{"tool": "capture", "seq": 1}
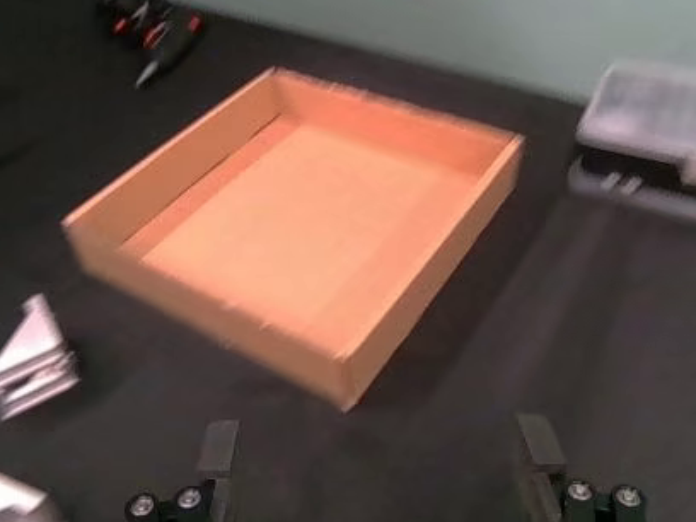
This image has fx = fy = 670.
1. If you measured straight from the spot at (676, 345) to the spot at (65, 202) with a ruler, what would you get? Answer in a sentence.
The Euclidean distance from the spot at (676, 345) to the spot at (65, 202) measures 39.5 centimetres.
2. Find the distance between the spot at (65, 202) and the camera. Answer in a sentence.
The camera sees the spot at (65, 202) at a depth of 46.6 centimetres.
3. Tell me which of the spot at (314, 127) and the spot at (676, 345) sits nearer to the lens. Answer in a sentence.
When the spot at (314, 127) and the spot at (676, 345) are compared by distance to the camera, the closer is the spot at (676, 345).
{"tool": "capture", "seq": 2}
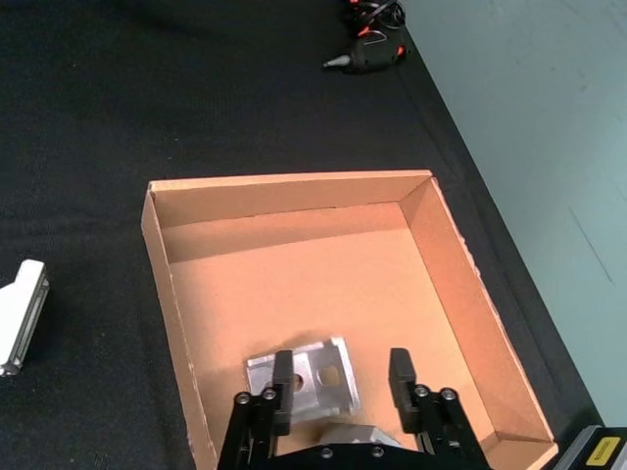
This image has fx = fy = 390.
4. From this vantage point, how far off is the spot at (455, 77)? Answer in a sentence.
The camera depth at the spot at (455, 77) is 72.1 centimetres.
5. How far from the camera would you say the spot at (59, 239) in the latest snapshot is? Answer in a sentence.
Seen from the camera, the spot at (59, 239) in the latest snapshot lies at a depth of 18.8 centimetres.
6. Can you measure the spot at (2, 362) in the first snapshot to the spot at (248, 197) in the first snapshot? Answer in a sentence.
Taking depth into account, the spot at (2, 362) in the first snapshot and the spot at (248, 197) in the first snapshot are 19.1 centimetres apart.
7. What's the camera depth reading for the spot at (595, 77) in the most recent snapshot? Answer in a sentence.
The range from the camera to the spot at (595, 77) in the most recent snapshot is 53.5 centimetres.
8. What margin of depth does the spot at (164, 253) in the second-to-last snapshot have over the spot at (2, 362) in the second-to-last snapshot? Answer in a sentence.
From the viewpoint, the spot at (164, 253) in the second-to-last snapshot is farther than the spot at (2, 362) in the second-to-last snapshot by approximately 9.9 centimetres.
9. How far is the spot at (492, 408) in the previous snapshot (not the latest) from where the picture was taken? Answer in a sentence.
The spot at (492, 408) in the previous snapshot (not the latest) has a depth from the camera of 33.5 centimetres.
